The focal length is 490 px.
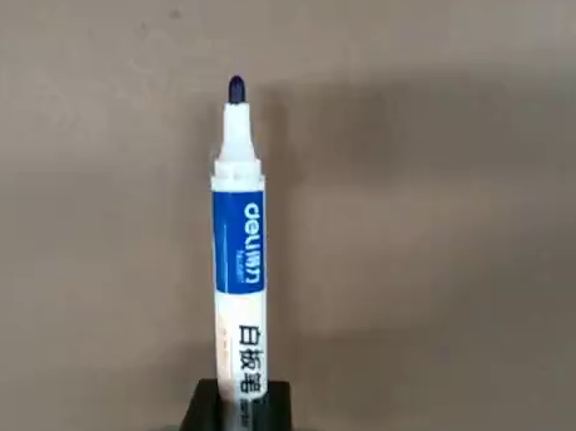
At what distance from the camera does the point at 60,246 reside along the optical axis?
156mm

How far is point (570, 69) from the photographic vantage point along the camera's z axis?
0.146 m

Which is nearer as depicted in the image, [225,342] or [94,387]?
[225,342]

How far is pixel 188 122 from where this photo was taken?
14.9 cm

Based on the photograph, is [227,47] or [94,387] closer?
[227,47]

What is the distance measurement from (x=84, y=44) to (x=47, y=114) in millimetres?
24

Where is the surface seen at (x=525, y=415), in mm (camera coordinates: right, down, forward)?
(83, 70, 167)

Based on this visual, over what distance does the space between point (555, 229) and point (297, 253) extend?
3.19 inches

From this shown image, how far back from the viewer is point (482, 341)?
0.162m

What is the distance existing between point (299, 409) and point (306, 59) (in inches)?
4.53

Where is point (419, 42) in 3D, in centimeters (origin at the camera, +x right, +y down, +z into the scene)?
(3.8, -5.0, 14.4)

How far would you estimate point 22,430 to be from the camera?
16.9 cm

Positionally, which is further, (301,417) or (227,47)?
(301,417)

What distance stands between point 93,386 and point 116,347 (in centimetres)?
1.8

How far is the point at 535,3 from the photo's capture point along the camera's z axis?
14.2 cm

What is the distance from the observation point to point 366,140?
0.150 metres

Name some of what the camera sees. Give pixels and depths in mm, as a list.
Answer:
- marker (240,305): 128 mm

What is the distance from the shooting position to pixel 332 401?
166mm
